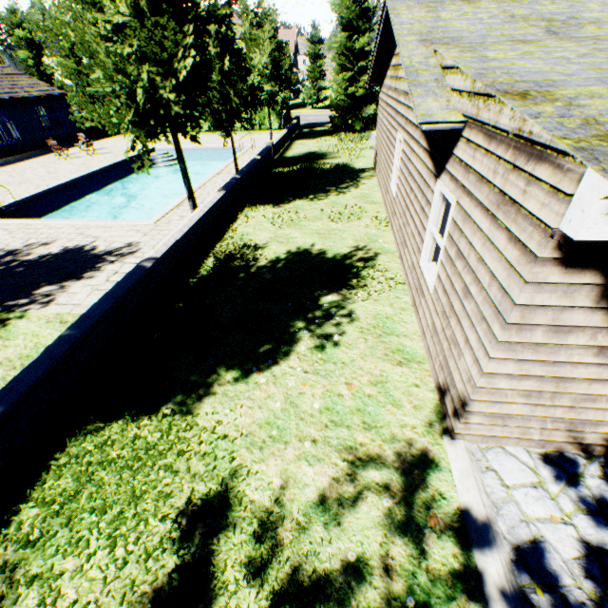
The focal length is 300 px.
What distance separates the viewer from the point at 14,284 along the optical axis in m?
7.83

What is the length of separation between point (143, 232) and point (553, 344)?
1103 cm

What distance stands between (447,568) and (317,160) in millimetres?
18485

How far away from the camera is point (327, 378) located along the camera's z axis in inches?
198

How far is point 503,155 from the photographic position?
9.88 ft

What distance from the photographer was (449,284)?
4.33m

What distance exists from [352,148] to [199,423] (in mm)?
19964

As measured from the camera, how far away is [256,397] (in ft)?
15.7

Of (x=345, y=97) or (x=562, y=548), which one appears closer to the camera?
(x=562, y=548)

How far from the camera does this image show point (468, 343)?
3635mm

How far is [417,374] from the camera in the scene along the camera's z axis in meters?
5.03

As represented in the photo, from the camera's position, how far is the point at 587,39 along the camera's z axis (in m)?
5.09

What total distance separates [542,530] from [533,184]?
359 centimetres

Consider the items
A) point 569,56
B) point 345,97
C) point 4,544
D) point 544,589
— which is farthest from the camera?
point 345,97

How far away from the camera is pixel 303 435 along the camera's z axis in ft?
14.0

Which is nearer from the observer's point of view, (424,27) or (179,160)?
(424,27)

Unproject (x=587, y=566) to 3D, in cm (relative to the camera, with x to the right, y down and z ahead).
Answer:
(284, 263, 304)

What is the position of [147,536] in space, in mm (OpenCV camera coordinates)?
(-1721, 2558, 3348)

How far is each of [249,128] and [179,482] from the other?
31046 millimetres

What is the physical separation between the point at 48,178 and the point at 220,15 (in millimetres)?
14861

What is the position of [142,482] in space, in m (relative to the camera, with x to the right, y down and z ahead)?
(-2.00, 2.22, 3.79)

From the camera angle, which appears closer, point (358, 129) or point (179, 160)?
point (179, 160)

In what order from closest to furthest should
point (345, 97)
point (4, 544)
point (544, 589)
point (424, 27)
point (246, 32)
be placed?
point (544, 589), point (4, 544), point (424, 27), point (246, 32), point (345, 97)
